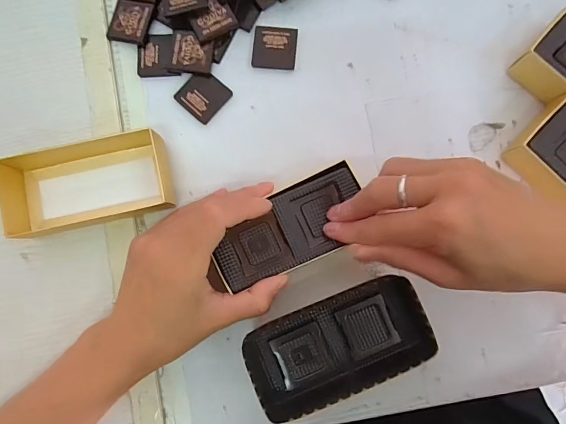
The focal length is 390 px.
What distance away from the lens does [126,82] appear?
30.8cm

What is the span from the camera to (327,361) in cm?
25.9

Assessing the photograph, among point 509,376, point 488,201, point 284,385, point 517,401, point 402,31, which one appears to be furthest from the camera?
point 517,401

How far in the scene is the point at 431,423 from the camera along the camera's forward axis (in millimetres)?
352

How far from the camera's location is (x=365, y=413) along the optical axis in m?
0.277

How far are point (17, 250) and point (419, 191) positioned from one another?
0.957 feet

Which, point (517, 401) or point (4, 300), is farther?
point (517, 401)

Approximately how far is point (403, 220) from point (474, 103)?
0.152m

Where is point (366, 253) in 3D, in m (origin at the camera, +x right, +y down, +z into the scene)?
(0.053, 0.027, 0.244)

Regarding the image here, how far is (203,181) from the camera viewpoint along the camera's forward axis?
0.979 ft

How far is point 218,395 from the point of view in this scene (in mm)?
277

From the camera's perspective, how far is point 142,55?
0.307 m

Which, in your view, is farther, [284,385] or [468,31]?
[468,31]

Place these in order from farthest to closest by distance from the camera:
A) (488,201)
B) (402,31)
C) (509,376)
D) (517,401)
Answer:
(517,401), (402,31), (509,376), (488,201)

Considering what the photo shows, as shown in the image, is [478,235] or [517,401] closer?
[478,235]

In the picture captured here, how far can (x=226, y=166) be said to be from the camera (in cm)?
30.2

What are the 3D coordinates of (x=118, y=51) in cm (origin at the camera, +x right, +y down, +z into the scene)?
(-13.2, -12.9, 31.1)

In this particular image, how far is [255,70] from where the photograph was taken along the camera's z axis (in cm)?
30.8

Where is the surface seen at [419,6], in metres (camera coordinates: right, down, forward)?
(0.110, -0.166, 0.316)

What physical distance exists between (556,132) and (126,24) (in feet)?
1.079

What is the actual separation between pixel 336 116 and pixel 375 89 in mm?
39

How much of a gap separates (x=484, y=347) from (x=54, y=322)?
32.3 cm

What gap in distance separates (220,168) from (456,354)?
0.740 feet
